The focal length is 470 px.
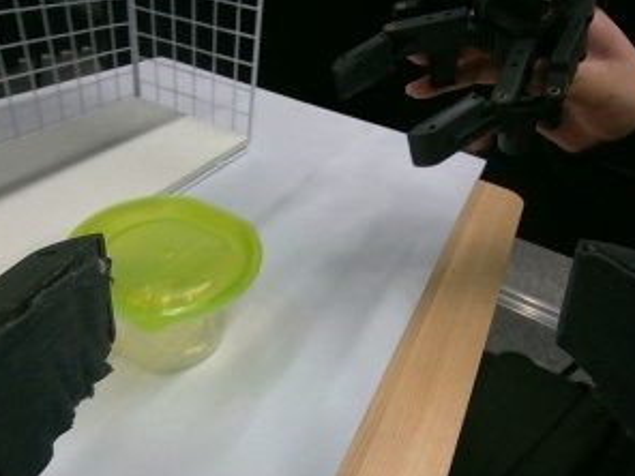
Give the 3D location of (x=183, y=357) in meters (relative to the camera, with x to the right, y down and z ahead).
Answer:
(-0.076, 0.067, 0.258)

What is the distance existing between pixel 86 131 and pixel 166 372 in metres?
0.289

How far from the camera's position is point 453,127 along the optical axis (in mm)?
226

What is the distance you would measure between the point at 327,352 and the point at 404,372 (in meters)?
0.061

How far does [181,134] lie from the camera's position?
471mm

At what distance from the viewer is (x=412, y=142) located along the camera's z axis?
227 millimetres

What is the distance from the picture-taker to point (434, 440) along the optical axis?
0.919 feet

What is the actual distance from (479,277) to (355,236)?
11.7cm

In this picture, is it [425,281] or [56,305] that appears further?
[425,281]

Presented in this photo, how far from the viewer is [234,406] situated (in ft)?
0.824

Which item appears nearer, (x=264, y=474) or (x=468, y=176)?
(x=264, y=474)

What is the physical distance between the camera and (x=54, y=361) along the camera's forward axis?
0.069 m

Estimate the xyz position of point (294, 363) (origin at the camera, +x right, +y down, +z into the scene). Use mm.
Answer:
(-14, 76, 283)

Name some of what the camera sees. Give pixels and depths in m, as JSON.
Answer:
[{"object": "tub", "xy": [170, 266], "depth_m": 0.247}]

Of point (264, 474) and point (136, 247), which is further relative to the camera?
point (136, 247)

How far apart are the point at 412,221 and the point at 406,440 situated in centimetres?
21.2

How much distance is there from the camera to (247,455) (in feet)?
0.758

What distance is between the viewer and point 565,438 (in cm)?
31.7
